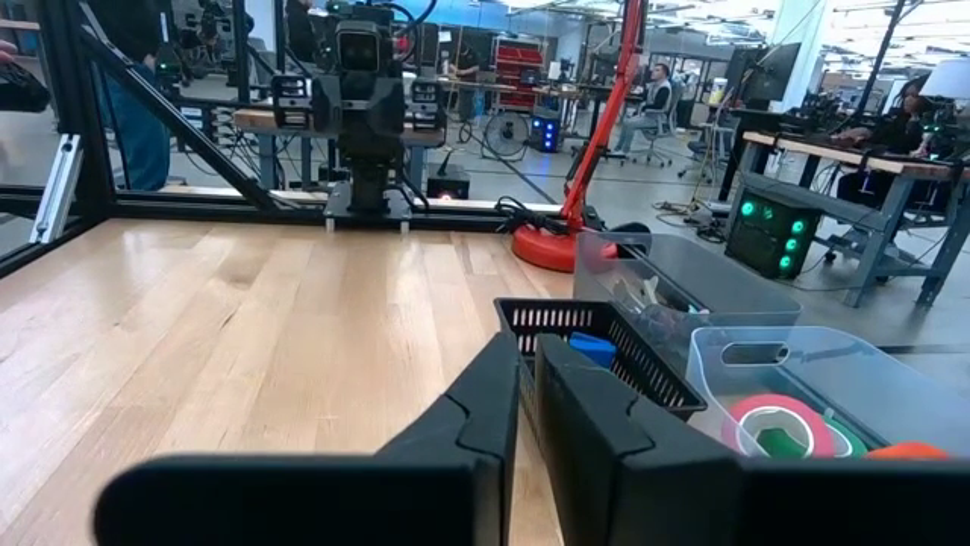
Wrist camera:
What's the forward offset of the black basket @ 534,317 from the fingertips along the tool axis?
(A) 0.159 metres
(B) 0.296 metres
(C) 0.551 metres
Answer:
(B) 0.296 metres
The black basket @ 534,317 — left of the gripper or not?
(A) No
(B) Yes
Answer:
(A) No
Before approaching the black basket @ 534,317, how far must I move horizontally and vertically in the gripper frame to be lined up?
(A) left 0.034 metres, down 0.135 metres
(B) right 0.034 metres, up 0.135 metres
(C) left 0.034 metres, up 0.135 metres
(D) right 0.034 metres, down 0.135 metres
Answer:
(D) right 0.034 metres, down 0.135 metres
